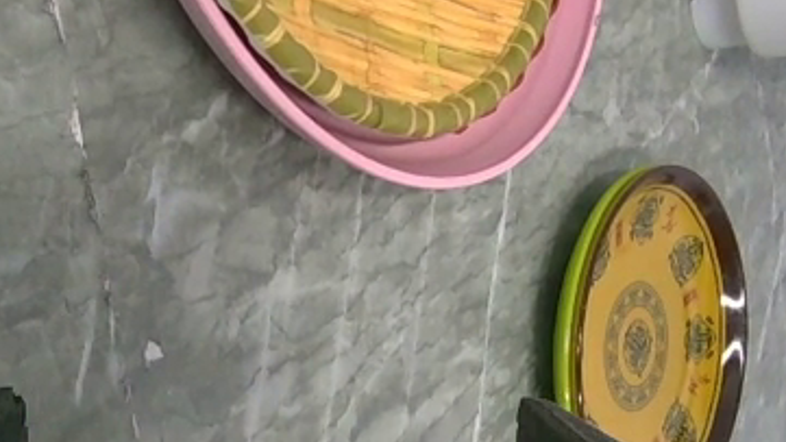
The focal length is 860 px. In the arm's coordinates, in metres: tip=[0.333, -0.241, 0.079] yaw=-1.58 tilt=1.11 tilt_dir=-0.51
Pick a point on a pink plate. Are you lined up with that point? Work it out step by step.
Pink plate: at (462, 160)
Going straight down, the gripper lands at: (81, 390)
Error right in the image ≈ 0.108 m
Error up in the image ≈ 0.065 m
Image right, in the arm's axes = (cos(yaw), sin(yaw)) = (cos(-1.58), sin(-1.58)) = (-0.009, -1.000)
Image up, in the arm's axes = (-sin(yaw), cos(yaw)) = (1.000, -0.009)
Move = error right * image right + error up * image up = 0.108 * (-0.009, -1.000) + 0.065 * (1.000, -0.009) = (0.064, -0.109) m
New position = tip + move = (0.333, -0.241) + (0.064, -0.109) = (0.397, -0.350) m
Length of the move = sqrt(0.064^2 + (-0.109)^2) = 0.126 m
Lined up (within 0.02 m)? 0.126 >= 0.02, so no
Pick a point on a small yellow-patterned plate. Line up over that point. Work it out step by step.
Small yellow-patterned plate: at (649, 316)
Going straight down, the gripper lands at: (81, 390)
Error right in the image ≈ 0.267 m
Error up in the image ≈ 0.021 m
Image right, in the arm's axes = (cos(yaw), sin(yaw)) = (cos(-1.58), sin(-1.58)) = (-0.009, -1.000)
Image up, in the arm's axes = (-sin(yaw), cos(yaw)) = (1.000, -0.009)
Move = error right * image right + error up * image up = 0.267 * (-0.009, -1.000) + 0.021 * (1.000, -0.009) = (0.019, -0.267) m
New position = tip + move = (0.333, -0.241) + (0.019, -0.267) = (0.352, -0.508) m
Length of the move = sqrt(0.019^2 + (-0.267)^2) = 0.268 m
Already lined up (within 0.02 m)? 0.268 >= 0.02, so no
